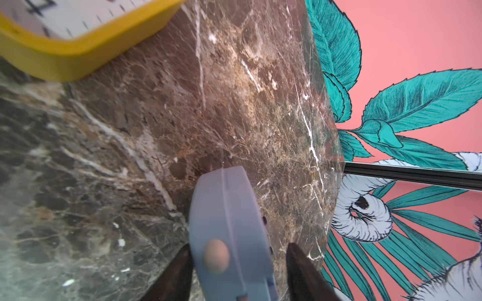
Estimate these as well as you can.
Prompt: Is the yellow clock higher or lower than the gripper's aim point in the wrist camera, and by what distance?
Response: up by 0.098 m

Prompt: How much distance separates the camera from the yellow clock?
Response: roughly 0.066 m

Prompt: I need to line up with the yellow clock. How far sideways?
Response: left by 0.075 m

